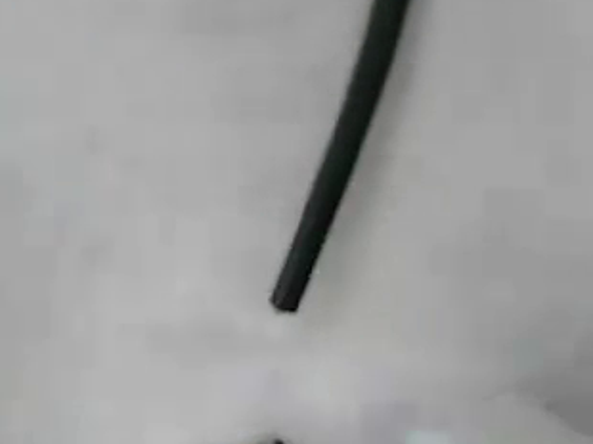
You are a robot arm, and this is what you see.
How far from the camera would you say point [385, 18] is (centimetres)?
The depth is 9.0 centimetres.
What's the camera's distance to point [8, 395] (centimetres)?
It's about 10.5 centimetres away.
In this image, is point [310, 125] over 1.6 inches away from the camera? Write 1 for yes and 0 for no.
1
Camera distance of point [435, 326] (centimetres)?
That's 10.4 centimetres.
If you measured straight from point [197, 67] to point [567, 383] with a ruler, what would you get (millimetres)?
Just about 61 millimetres.
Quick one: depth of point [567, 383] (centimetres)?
About 11.0 centimetres from the camera.
